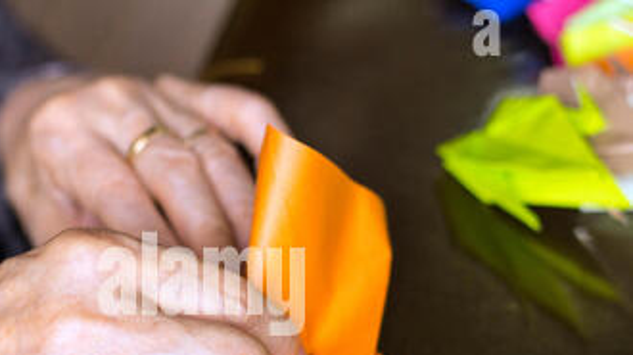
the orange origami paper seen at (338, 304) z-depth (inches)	17.9
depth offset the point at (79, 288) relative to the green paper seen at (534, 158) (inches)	-3.2
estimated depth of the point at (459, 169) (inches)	20.5
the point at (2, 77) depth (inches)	25.9
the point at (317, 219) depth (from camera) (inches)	17.4
